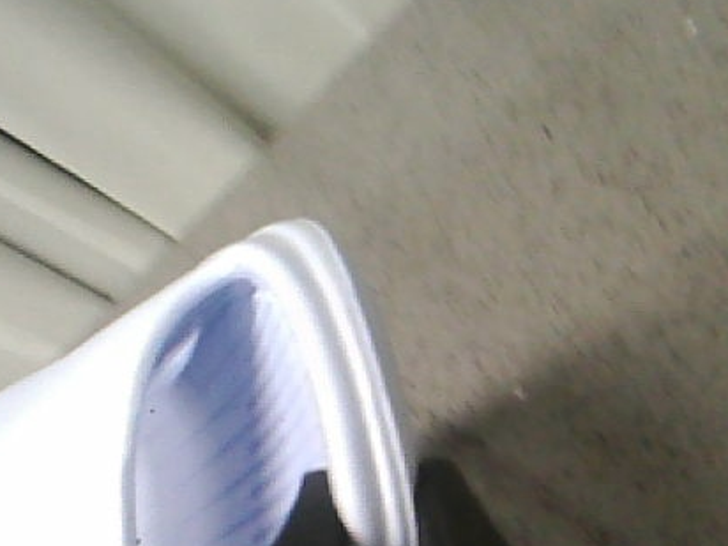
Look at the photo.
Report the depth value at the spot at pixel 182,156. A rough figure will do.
56 cm.
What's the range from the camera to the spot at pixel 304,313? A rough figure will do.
11 cm.
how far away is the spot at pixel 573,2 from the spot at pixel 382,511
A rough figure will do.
35 cm.
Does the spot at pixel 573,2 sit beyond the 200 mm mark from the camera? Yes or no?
Yes.
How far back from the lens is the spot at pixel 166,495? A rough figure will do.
17 cm.
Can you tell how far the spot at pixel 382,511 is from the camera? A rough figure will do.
10 cm.
